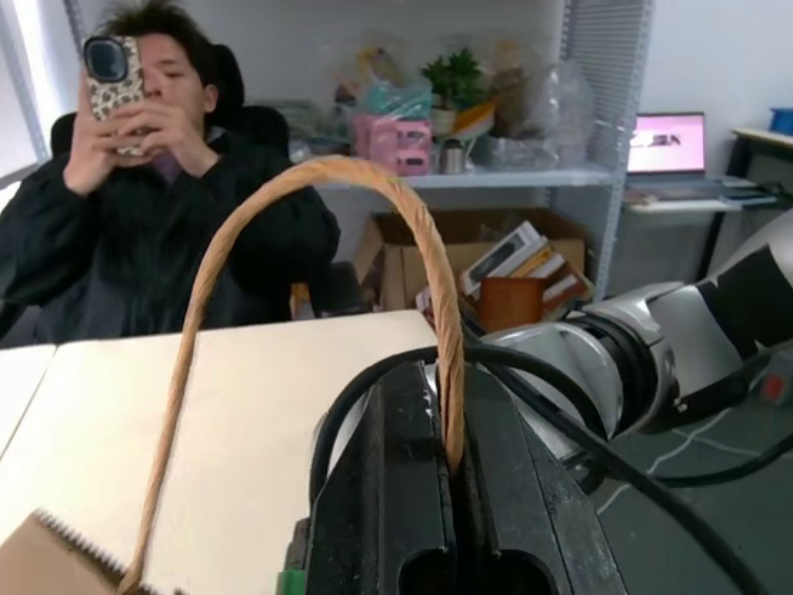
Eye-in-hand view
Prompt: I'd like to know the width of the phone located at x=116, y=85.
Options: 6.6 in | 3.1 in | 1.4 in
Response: 3.1 in

